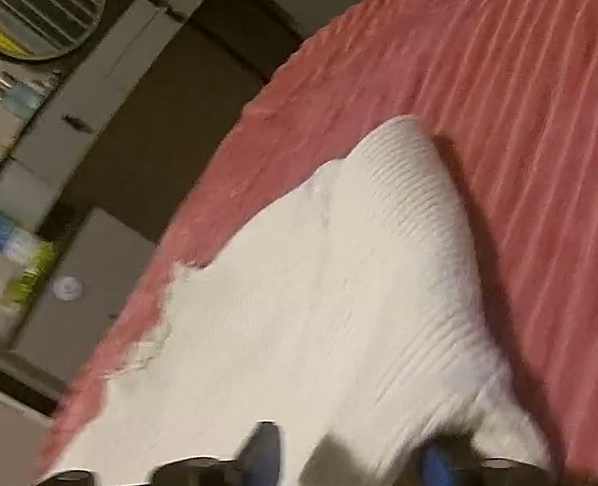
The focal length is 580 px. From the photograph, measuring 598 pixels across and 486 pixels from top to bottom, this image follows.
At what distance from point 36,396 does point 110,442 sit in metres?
1.237

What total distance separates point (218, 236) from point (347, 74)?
0.458ft

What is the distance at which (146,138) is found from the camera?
1714mm

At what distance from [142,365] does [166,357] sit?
1.45 inches

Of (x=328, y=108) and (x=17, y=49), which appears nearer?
(x=328, y=108)

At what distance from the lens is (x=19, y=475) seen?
1632 mm

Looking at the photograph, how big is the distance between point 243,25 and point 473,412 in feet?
5.923

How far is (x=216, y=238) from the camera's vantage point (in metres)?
0.391

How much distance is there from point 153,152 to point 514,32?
5.179ft

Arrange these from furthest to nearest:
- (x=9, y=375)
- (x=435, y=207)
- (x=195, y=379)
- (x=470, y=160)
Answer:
(x=9, y=375), (x=195, y=379), (x=470, y=160), (x=435, y=207)

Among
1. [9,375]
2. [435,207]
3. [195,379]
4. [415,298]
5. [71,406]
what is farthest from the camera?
[9,375]

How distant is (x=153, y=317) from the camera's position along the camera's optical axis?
41.4 centimetres

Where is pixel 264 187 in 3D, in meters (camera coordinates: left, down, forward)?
(0.023, -0.036, 0.371)

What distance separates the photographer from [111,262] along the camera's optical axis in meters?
1.308

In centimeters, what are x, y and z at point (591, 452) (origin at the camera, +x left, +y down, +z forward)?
(-6.8, 4.8, 11.7)

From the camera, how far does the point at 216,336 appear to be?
0.293 metres

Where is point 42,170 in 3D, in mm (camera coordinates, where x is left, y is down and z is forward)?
(597, -177, 1250)

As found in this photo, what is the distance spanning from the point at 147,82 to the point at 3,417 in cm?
113.9

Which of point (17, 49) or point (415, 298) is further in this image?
point (17, 49)

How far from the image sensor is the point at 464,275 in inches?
6.51

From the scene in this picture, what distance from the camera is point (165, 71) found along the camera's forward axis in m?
1.746

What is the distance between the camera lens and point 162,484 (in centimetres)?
8.5

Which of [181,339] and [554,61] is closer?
[554,61]
